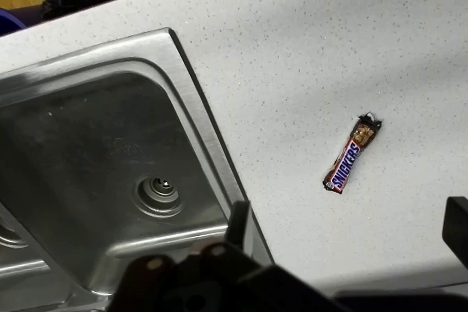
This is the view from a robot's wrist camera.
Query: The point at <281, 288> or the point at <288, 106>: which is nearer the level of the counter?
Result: It's the point at <288, 106>.
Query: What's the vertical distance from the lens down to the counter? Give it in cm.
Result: It's 45.6 cm up.
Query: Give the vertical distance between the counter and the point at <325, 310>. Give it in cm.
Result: It's 40.8 cm up.
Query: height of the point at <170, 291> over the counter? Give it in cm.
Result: Its height is 39.2 cm.
